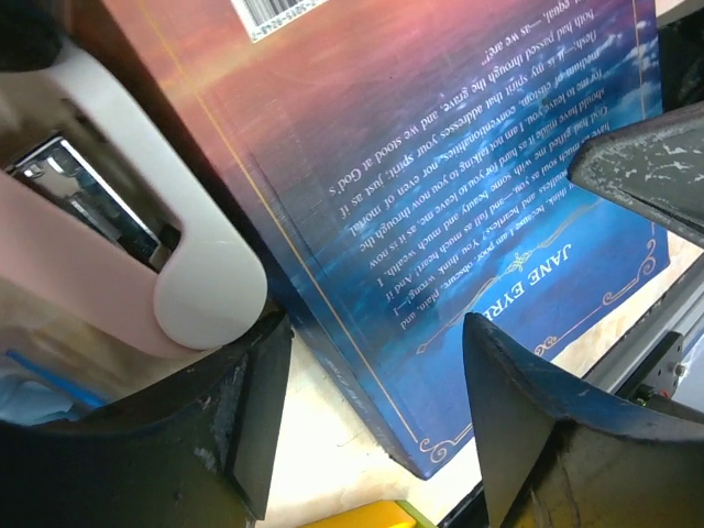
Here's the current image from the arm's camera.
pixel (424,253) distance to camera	14 centimetres.
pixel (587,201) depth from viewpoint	17 centimetres.
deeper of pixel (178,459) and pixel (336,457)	Pixel (336,457).
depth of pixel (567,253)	17 centimetres.
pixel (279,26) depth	10 centimetres.
